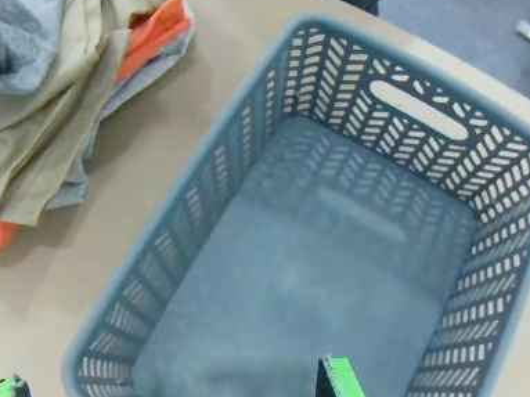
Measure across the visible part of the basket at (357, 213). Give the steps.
Real size ≈ 22.3 cm
Edge pixels: (173, 190), (495, 380)
Size in pixels = sqrt((495 - 173)^2 + (380 - 190)^2) = 374 px
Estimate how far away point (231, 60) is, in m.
0.462
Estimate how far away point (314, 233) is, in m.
0.417
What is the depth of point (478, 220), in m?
0.432
